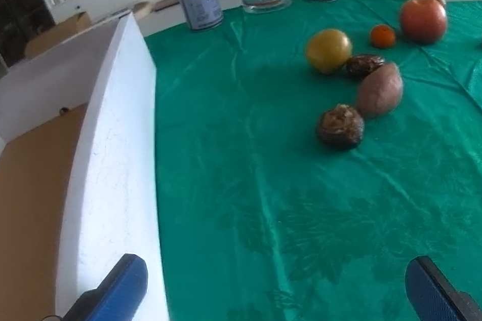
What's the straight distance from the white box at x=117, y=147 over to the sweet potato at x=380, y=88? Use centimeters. 22.5 centimeters
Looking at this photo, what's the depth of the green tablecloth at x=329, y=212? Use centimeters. 23.1 centimeters
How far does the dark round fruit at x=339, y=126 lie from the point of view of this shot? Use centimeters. 25.7 centimeters
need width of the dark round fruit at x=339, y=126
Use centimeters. 3.9 centimeters
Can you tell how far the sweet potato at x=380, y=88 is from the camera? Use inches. 10.4 inches
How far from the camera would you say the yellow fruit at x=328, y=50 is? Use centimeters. 31.3 centimeters
